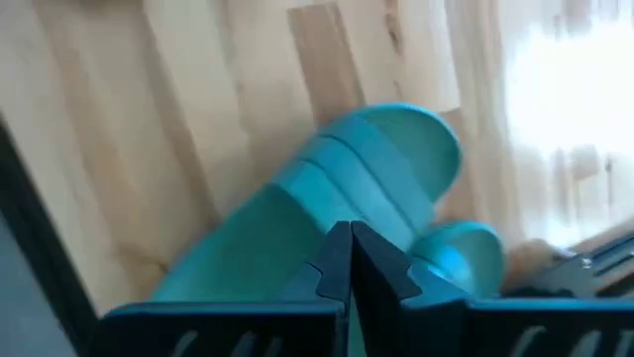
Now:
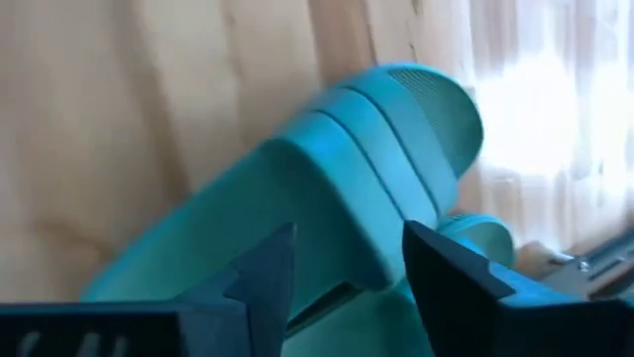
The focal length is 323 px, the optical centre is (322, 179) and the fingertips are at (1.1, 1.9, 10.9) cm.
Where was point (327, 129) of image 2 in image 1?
[309, 174]
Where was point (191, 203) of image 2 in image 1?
[218, 230]
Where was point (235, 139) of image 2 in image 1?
[249, 176]
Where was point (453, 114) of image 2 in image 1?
[429, 143]
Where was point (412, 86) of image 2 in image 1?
[388, 125]
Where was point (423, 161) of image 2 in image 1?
[397, 190]
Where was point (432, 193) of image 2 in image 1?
[406, 215]
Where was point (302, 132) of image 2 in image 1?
[291, 178]
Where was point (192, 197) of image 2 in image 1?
[219, 227]
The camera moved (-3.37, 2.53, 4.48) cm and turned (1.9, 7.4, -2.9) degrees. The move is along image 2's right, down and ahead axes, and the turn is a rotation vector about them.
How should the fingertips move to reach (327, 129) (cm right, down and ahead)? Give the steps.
Match in image 1: (309, 174)
Lens distortion: small
Without the rotation = (309, 174) rotated by (-1.9, -7.4, 2.9) degrees = (267, 183)
Parallax in x = 267 − 327 = -60 px
Pixels from centre = 267 − 322 = -55 px
Depth = (focal length × move right − pixels from centre × move ahead) / parallax = (323 × (-3.37) − (-55) × 4.48) / (-60) = (-1088.51 − (-246.4)) / (-60) = -842.11 / (-60) = 14.0 cm
Right of the camera = (x − centre x) × depth / focal length = (327 − 322) × 14.0 / 323 = 0.2 cm
Down from the camera = (y − centre y) × depth / focal length = (129 − 179) × 14.0 / 323 = -2.2 cm
Offset = (right, down, depth) − fingertips = (0.2, -2.2, 14.0) − (1.1, 1.9, 10.9) = (-0.9, -4.1, 3.1) cm
Between the fingers? no
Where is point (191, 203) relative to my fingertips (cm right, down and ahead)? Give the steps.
Match in image 1: (218, 230)
Lens distortion: small
Without the rotation = (218, 230) rotated by (-1.9, -7.4, 2.9) degrees = (166, 237)
Parallax in y = 237 − 203 = 34 px
Pixels from centre = 237 − 179 = 58 px
Depth = (focal length × move down − pixels from centre × move ahead) / parallax = (323 × 2.53 − 58 × 4.48) / 34 = (817.19 − 259.84) / 34 = 557.35 / 34 = 16.4 cm
Right of the camera = (x − centre x) × depth / focal length = (191 − 322) × 16.4 / 323 = -6.7 cm
Down from the camera = (y − centre y) × depth / focal length = (203 − 179) × 16.4 / 323 = 1.2 cm
Offset = (right, down, depth) − fingertips = (-6.7, 1.2, 16.4) − (1.1, 1.9, 10.9) = (-7.8, -0.7, 5.5) cm
Between the fingers? no
